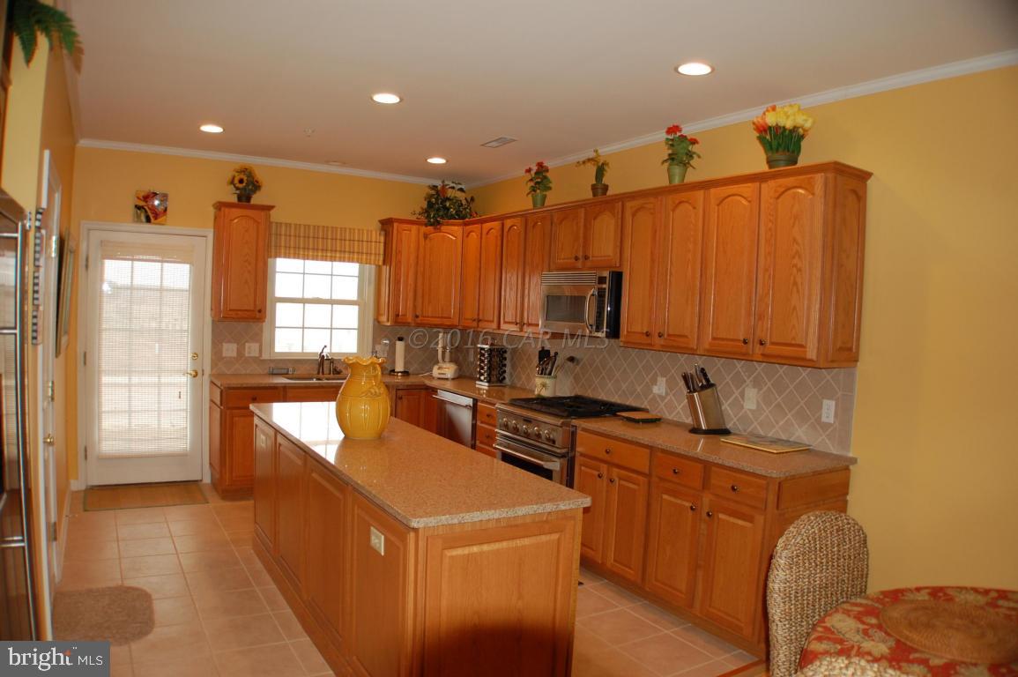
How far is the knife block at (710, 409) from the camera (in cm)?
458.0
